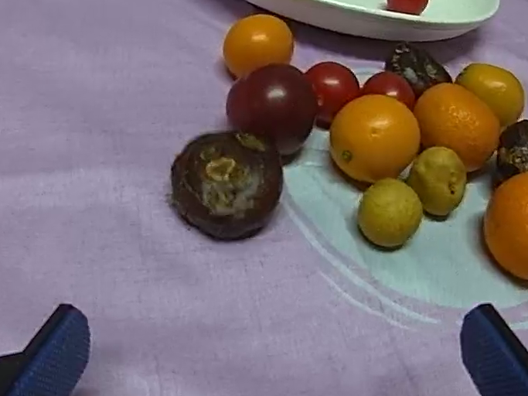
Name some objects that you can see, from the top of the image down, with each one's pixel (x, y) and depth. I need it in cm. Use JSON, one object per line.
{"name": "orange fruit", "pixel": [255, 41], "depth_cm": 22.7}
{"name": "dark brown wrinkled fruit", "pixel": [416, 66], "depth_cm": 24.4}
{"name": "red cherry tomato", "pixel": [334, 85], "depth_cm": 21.9}
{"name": "red cherry tomato", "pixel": [393, 85], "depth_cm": 22.4}
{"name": "orange fruit", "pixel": [497, 87], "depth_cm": 23.4}
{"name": "orange fruit", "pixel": [449, 115], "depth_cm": 20.3}
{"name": "orange fruit", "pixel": [373, 138], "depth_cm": 18.9}
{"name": "dark brown wrinkled fruit", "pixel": [226, 186], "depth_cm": 16.7}

